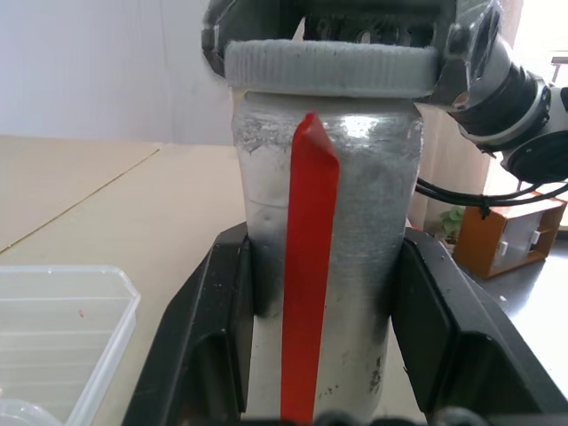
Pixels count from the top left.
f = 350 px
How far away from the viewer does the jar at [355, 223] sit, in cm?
7.1

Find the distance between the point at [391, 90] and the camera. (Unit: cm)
6.4

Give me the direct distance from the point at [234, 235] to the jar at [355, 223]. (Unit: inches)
1.2

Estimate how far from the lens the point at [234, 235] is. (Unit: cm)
8.4

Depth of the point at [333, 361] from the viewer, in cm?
8.4

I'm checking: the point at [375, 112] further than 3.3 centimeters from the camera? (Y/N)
Y

